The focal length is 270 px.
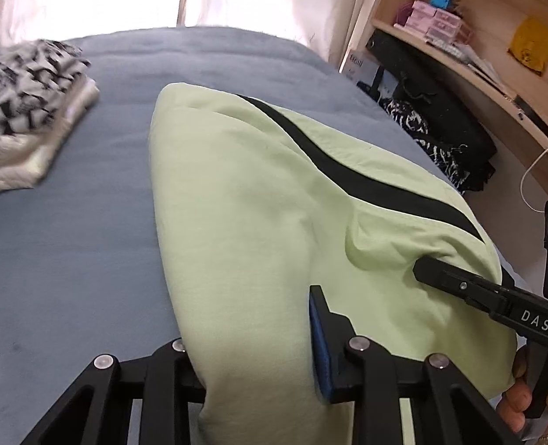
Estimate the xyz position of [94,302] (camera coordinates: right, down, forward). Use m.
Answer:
(-0.205, 0.092, 0.247)

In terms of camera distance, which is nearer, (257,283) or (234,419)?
(234,419)

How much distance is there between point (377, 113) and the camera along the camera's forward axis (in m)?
0.807

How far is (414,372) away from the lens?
0.219 feet

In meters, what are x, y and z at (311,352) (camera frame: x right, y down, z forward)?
(0.013, 0.044, 0.083)

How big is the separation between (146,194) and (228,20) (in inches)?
50.27

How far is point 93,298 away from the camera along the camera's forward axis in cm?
24.9

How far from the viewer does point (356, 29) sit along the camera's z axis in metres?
1.236

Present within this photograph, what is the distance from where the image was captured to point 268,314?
88mm

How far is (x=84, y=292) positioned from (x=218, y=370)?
274mm

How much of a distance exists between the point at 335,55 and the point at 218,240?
168.1 cm

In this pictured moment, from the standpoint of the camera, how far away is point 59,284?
242mm

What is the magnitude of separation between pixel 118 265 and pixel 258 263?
25.9cm

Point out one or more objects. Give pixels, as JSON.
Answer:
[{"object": "light green garment", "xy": [243, 214]}, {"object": "blue-grey bed", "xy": [37, 271]}]

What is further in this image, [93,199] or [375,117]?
[375,117]

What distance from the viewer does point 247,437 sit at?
0.211 ft

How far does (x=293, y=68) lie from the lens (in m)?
0.849

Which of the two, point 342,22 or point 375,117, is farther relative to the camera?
point 342,22
